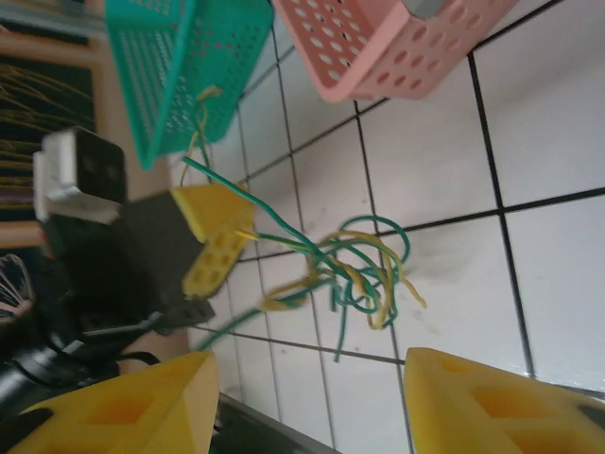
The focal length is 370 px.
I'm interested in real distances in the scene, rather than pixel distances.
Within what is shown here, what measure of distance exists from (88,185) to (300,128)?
0.693 ft

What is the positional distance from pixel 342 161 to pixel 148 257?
19.2 centimetres

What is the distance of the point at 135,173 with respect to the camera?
75.5 cm

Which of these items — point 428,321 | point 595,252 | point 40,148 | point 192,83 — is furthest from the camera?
point 40,148

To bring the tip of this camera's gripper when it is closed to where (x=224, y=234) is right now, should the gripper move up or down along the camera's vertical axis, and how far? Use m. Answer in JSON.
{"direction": "up", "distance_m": 0.033}

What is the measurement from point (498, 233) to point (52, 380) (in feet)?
0.882

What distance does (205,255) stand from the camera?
188mm

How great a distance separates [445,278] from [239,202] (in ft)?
0.487

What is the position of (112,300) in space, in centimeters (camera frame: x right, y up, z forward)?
(-9.6, -3.5, 18.7)

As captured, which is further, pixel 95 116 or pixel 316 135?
pixel 95 116

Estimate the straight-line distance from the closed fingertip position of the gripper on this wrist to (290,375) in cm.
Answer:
35.1

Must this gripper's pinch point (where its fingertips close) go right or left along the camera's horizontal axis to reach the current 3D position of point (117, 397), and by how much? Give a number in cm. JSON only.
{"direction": "left", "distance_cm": 3.7}

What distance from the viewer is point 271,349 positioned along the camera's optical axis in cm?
44.8

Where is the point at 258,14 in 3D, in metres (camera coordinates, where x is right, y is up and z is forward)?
(-0.044, 0.219, 0.376)

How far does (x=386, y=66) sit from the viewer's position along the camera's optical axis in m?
0.204

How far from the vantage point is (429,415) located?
0.250 ft

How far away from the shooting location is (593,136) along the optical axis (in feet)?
0.591

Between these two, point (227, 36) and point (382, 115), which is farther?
point (227, 36)

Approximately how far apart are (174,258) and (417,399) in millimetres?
137

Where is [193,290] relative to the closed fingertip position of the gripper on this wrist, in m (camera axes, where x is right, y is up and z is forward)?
(-0.059, 0.003, 0.104)

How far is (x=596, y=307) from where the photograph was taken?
0.184 meters

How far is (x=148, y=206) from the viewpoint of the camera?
192 mm

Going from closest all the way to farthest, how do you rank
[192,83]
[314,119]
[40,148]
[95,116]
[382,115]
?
[382,115], [314,119], [192,83], [40,148], [95,116]

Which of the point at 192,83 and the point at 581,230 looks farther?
the point at 192,83

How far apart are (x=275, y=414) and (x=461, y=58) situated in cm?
42.1

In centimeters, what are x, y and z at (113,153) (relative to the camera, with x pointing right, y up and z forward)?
(-12.4, 5.1, 24.4)

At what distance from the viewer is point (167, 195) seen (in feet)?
0.625
